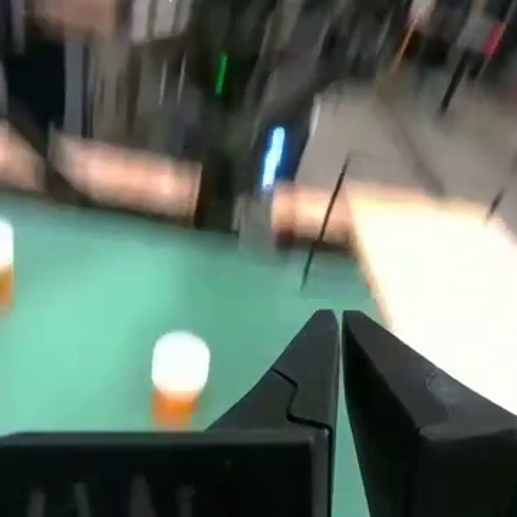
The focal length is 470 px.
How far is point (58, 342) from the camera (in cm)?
43.7
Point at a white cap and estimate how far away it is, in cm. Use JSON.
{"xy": [181, 356], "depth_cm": 38.2}
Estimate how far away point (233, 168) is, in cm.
54.0
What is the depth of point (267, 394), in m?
0.068
